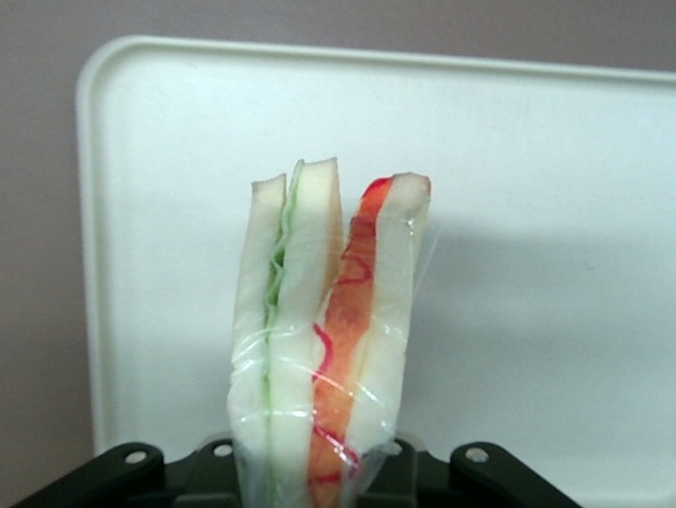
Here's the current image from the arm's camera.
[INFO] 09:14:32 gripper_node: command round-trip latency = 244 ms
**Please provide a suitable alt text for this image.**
A wrapped sandwich with green and orange-red fillings is positioned at a black gripper above a pale tray.

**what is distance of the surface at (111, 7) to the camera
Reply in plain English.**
From the look of it, the surface at (111, 7) is 10 inches from the camera.

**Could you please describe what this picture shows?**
The picture shows a sandwich in clear wrapping between the black jaws of a gripper, with a pale, round-cornered tray on a greyish-brown surface behind it.

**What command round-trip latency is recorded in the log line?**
244 ms

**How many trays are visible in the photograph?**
There is one tray visible.

